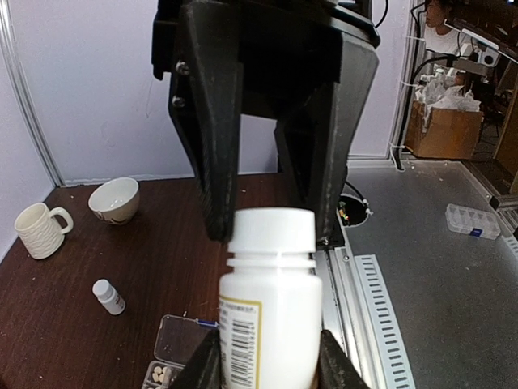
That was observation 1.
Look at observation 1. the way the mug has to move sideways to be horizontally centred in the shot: right.
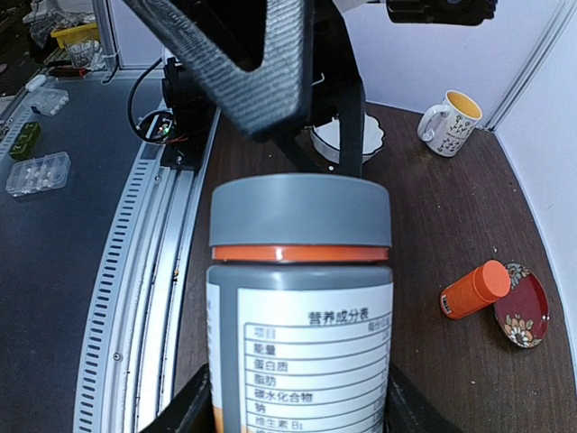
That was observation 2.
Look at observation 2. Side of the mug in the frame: right.
